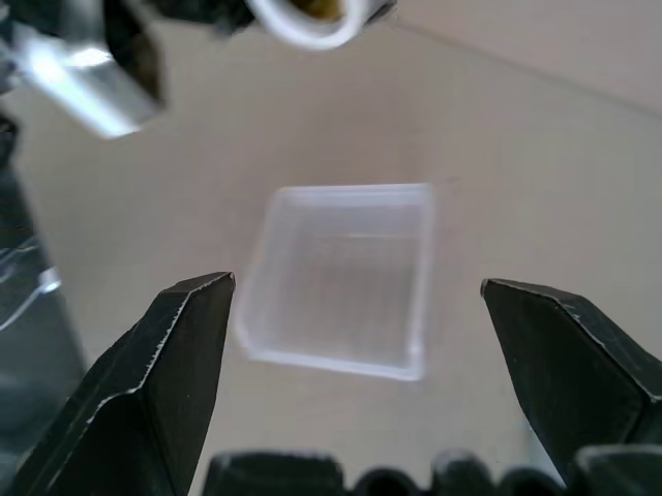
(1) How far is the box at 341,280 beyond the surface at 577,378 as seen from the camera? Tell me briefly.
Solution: Approximately 218 millimeters.
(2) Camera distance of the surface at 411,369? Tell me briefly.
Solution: The surface at 411,369 sits about 243 millimeters away.
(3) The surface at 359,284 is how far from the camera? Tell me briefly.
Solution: Its depth is about 282 millimeters.
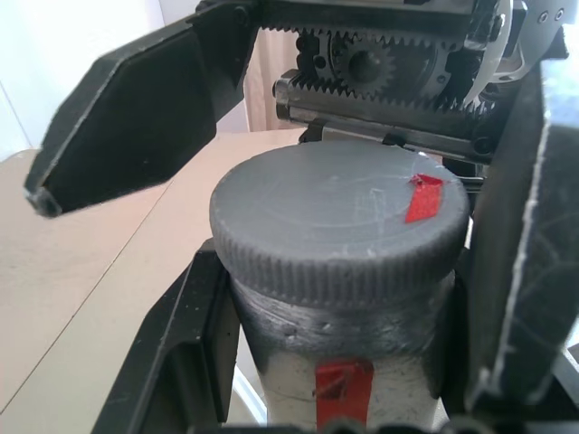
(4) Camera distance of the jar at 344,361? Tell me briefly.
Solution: The jar at 344,361 sits about 63 millimeters away.
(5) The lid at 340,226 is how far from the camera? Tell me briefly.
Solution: Its depth is about 58 millimeters.
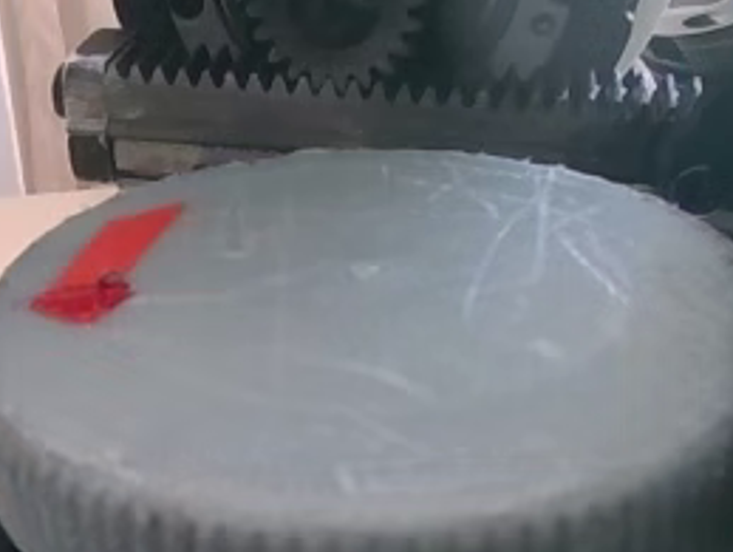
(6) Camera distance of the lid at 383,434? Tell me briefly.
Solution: The lid at 383,434 sits about 56 millimeters away.
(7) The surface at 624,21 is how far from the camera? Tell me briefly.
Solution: Its depth is about 99 millimeters.
